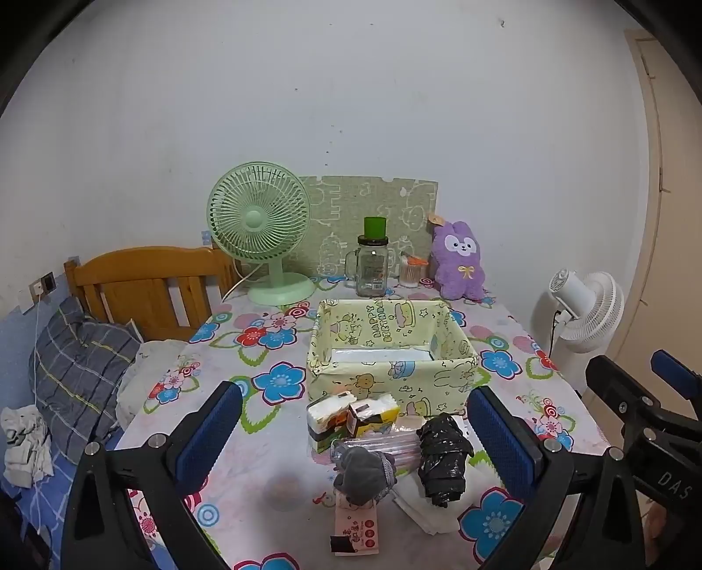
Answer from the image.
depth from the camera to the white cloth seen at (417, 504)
It's 20.2 centimeters away.

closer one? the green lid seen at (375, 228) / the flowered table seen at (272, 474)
The flowered table, I think.

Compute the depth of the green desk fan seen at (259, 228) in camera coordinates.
Roughly 48.4 centimeters.

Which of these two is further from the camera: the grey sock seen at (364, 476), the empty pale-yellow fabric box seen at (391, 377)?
Probably the empty pale-yellow fabric box.

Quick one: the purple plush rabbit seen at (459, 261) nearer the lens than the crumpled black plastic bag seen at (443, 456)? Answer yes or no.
no

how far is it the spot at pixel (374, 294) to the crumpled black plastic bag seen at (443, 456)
Just about 46.8 centimeters.

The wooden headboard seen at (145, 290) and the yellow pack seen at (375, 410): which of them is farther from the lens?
I think the wooden headboard.

